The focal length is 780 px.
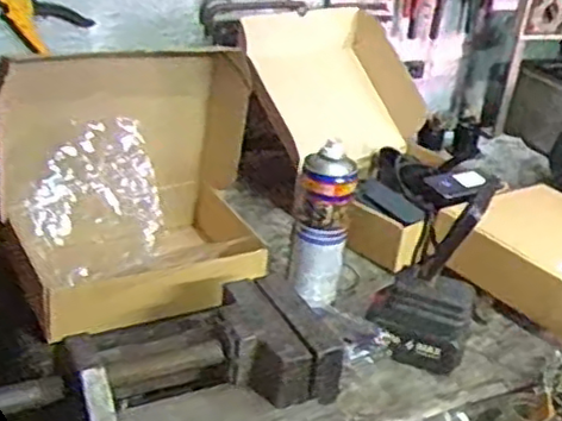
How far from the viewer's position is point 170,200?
108.3 centimetres

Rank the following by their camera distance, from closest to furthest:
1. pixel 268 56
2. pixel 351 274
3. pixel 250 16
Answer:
pixel 351 274 < pixel 250 16 < pixel 268 56

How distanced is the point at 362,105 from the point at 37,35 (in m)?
0.611

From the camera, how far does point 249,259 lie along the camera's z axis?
93.1 cm

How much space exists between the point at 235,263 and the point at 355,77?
0.607 meters

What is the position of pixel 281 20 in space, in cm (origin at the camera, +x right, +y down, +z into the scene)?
(0.1, -30.3, 124.2)

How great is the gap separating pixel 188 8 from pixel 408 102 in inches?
19.81

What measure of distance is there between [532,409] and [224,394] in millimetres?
326

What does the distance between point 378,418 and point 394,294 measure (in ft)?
0.466

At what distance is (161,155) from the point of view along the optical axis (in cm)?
104.3

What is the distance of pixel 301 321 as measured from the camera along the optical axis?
79.1 cm

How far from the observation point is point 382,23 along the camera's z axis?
53.48 inches

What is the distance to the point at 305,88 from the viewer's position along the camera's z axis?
1389 millimetres

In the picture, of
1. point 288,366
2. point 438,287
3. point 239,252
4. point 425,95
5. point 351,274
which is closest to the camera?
point 288,366

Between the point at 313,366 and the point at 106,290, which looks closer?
the point at 313,366

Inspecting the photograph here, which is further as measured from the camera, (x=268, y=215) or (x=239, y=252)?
(x=268, y=215)

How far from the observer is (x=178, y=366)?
754 mm

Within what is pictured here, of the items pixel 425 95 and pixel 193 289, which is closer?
pixel 193 289

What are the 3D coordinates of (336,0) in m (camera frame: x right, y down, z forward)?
(0.093, -0.353, 1.303)

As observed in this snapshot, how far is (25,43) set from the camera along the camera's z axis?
111.3cm

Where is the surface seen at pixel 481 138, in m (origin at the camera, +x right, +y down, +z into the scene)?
(0.387, -0.139, 1.485)

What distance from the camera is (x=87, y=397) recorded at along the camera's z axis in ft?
2.223

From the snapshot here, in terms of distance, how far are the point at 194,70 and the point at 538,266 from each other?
0.487 meters
